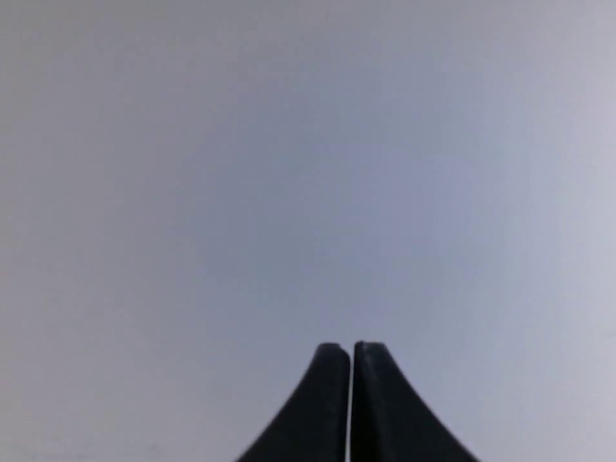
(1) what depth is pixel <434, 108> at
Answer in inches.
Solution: 11.9 in
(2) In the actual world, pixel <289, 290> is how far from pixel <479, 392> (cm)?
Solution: 11.7 cm
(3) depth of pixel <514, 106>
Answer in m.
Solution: 0.301 m
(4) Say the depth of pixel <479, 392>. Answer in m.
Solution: 0.310 m
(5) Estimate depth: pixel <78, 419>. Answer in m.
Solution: 0.324 m
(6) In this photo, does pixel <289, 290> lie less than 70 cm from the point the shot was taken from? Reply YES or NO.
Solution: YES
